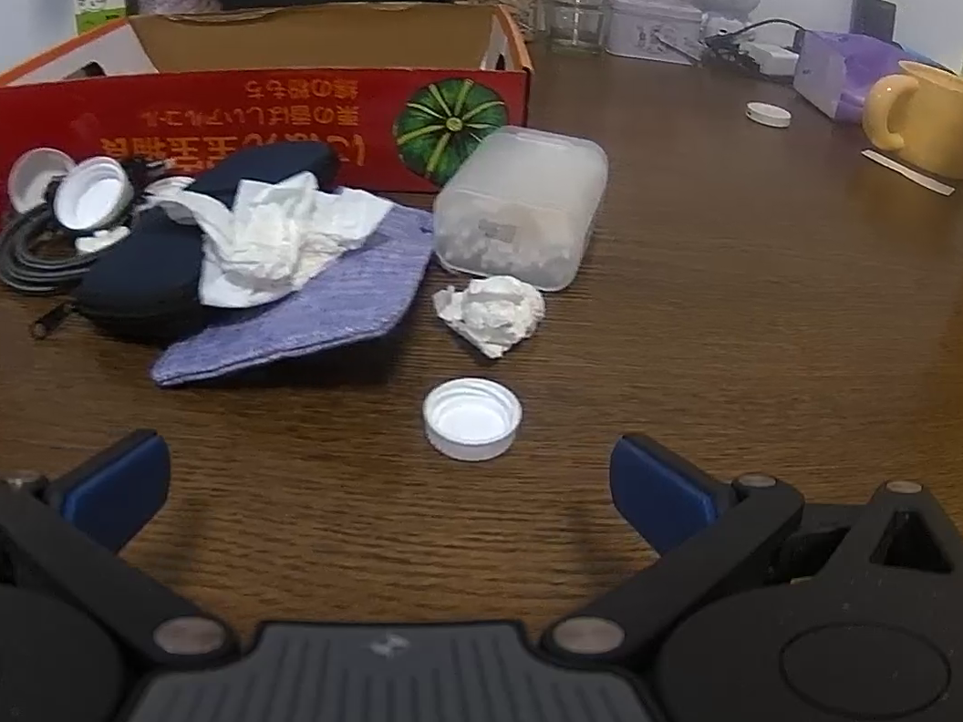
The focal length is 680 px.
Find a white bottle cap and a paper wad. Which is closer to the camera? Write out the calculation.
White bottle cap: at (471, 418), depth ≈ 20.7 cm
Paper wad: at (492, 314), depth ≈ 24.1 cm
Depths: 20.7 < 24.1
Closer to the camera: white bottle cap
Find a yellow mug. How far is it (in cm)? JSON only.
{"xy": [930, 120], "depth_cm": 41.1}
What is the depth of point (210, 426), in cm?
21.6
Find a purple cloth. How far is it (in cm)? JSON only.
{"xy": [319, 312], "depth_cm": 21.6}
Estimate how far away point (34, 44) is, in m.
0.906
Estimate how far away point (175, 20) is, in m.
0.539
